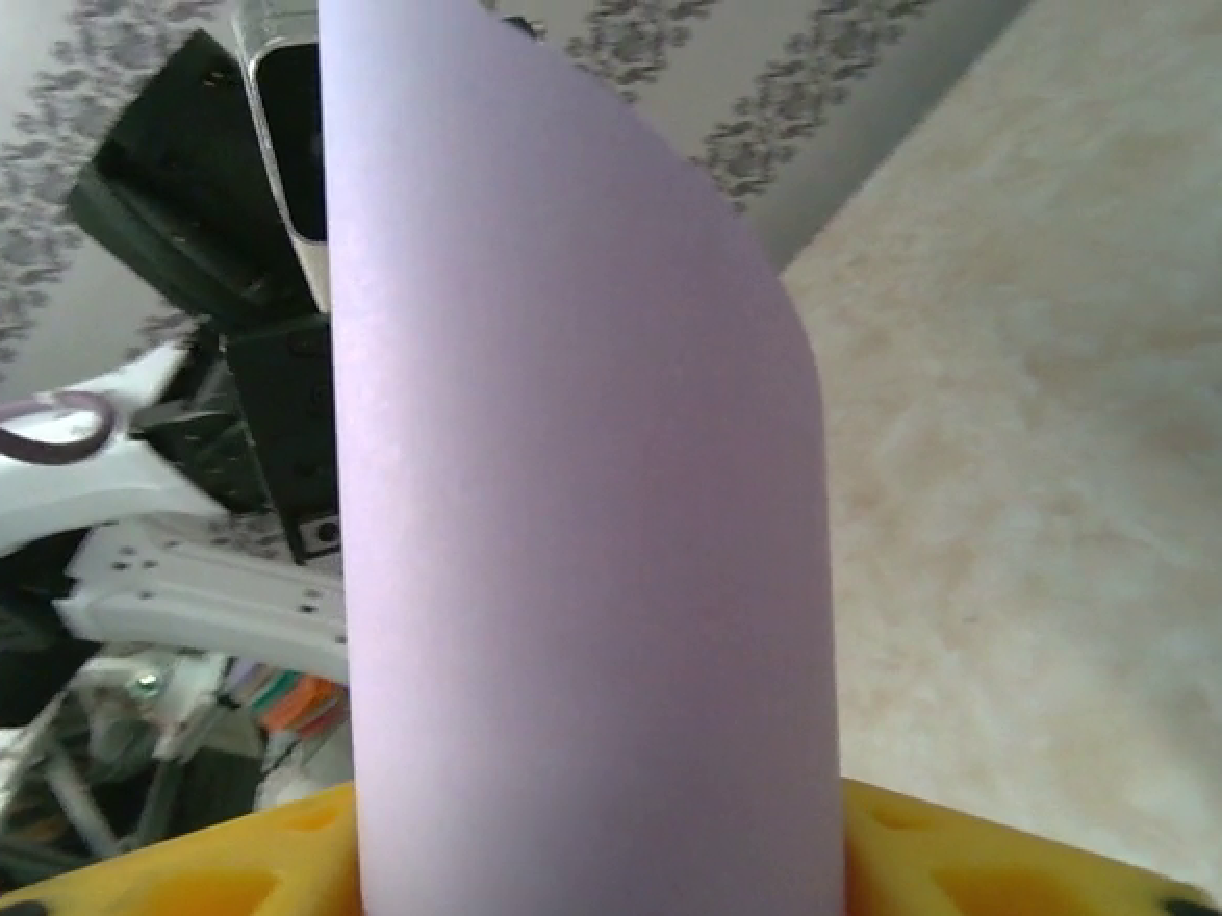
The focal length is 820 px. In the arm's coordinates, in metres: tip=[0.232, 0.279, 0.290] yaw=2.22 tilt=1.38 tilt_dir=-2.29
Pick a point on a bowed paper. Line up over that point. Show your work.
Bowed paper: at (581, 521)
Spot straight below the gripper: below the image
Offset right in the image ≈ 0.032 m
Offset up in the image ≈ -0.001 m
Image right, in the arm's axes = (cos(yaw), sin(yaw)) = (cos(2.22), sin(2.22)) = (-0.605, 0.797)
Image up, in the arm's axes = (-sin(yaw), cos(yaw)) = (-0.797, -0.605)
Move = offset right × image right + offset up × image up = 0.032 × (-0.605, 0.797) + (-0.001) × (-0.797, -0.605) = (-0.019, 0.026) m
New position = tip + move = (0.232, 0.279) + (-0.019, 0.026) = (0.213, 0.305) m
Distance to move = √((-0.019)² + 0.026²) = 0.032 m
Lined up already (within 0.02 m)? 0.032 ≥ 0.02, so no
